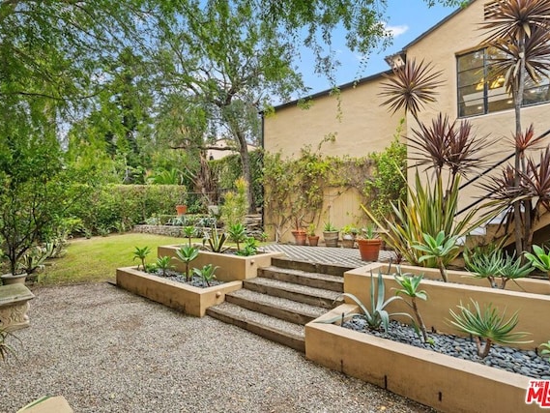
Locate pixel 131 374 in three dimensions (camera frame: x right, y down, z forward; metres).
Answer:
(-1.45, 1.70, 3.00)

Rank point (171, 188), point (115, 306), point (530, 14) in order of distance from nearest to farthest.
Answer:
point (530, 14) → point (115, 306) → point (171, 188)

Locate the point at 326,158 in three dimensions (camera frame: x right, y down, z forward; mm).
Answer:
(1599, -1525, 9597)

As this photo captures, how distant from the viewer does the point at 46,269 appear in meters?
7.59

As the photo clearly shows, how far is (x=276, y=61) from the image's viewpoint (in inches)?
178

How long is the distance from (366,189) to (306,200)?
2.07m

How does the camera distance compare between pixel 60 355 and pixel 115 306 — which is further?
pixel 115 306

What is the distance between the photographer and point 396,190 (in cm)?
802

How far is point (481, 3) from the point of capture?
253 inches

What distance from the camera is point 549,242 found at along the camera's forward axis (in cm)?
527

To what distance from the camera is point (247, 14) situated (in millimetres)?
4108

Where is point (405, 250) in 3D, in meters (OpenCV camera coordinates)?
(2.00, 0.67, 4.74)

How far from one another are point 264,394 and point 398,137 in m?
7.24

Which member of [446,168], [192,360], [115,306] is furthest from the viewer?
[446,168]

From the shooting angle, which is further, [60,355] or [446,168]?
[446,168]

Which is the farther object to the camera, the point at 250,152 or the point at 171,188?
the point at 171,188

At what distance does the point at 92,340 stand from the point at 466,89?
27.2 feet

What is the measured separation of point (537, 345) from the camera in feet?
10.1

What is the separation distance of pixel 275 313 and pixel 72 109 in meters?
4.65

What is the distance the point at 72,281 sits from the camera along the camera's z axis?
6.63m

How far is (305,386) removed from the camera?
2.82 m

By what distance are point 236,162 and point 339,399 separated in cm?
1171

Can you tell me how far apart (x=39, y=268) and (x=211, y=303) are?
5.37 m
